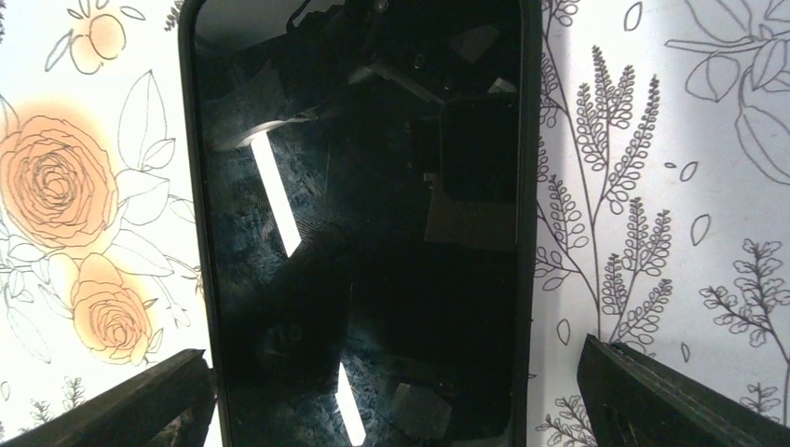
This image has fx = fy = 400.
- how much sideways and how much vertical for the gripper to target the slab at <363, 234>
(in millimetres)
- Left 10 millimeters, up 29 millimeters
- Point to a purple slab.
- I can't tell, because I don't see any purple slab.
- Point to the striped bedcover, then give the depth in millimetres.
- This photo doesn't show any striped bedcover.
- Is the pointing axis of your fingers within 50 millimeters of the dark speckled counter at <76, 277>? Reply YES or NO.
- I don't see the dark speckled counter anywhere in the frame.
